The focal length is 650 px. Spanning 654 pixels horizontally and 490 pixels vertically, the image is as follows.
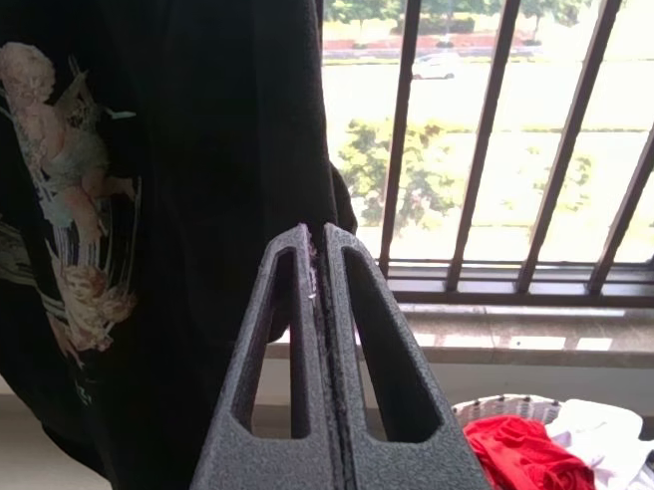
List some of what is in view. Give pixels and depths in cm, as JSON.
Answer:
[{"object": "basket", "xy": [495, 405], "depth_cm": 100.3}]

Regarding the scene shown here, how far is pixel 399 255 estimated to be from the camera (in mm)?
1203

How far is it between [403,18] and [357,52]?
0.077 m

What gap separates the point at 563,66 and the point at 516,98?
7.2cm

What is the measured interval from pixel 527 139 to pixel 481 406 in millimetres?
413

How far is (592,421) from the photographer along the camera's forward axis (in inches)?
37.56

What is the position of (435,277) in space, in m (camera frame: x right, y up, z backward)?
(0.188, -0.057, -1.196)

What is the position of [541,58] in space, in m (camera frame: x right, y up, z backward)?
(0.291, 0.258, -0.945)

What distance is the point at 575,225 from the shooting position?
116.5 centimetres

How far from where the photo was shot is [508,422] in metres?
0.944

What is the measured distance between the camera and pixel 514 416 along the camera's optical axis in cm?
96.1

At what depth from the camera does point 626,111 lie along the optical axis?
3.309ft

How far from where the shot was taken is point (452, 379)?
121.3 cm

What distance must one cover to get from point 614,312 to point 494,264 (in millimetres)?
231

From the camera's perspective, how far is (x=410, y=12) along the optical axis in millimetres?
886
